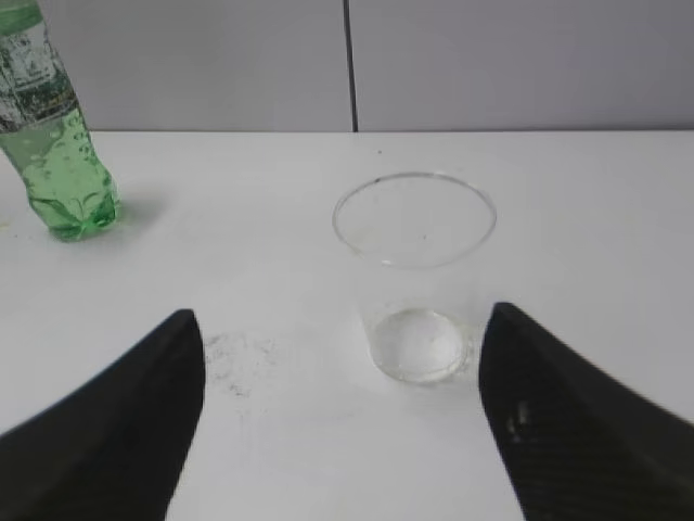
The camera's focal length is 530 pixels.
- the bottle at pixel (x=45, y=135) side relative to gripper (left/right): left
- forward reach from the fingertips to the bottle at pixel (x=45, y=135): 0.260 meters
